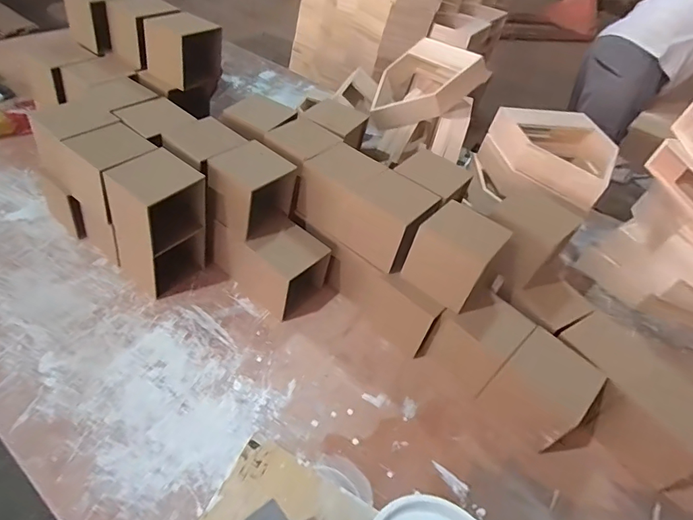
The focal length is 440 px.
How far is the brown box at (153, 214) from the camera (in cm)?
76.4
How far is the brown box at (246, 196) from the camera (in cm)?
77.0
